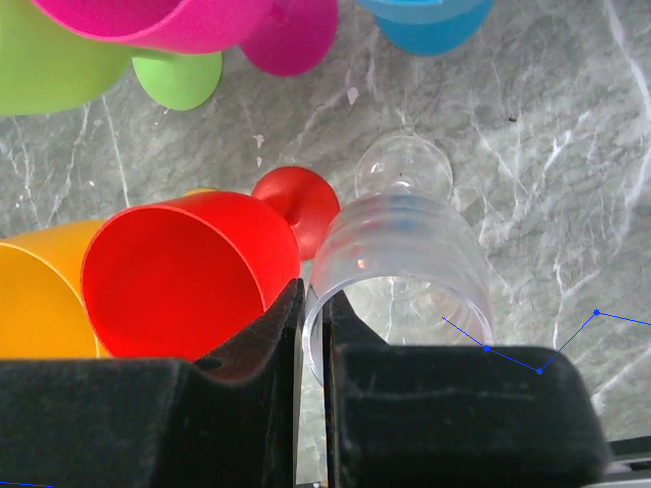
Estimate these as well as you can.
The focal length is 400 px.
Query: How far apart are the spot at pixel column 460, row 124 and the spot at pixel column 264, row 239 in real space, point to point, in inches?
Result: 6.7 inches.
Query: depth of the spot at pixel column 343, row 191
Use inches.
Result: 11.7 inches.
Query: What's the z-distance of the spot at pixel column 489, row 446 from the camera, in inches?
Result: 1.1 inches.
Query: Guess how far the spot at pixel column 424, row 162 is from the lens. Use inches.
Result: 11.0 inches.
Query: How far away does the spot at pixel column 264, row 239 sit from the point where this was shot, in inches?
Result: 6.5 inches.
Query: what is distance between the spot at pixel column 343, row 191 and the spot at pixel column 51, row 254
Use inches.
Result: 7.3 inches.
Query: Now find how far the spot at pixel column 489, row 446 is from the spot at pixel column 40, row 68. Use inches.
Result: 7.9 inches.
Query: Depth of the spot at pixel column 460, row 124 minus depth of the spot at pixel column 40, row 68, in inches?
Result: 4.2 inches.
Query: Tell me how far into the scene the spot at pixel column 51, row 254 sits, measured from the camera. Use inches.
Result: 6.7 inches.
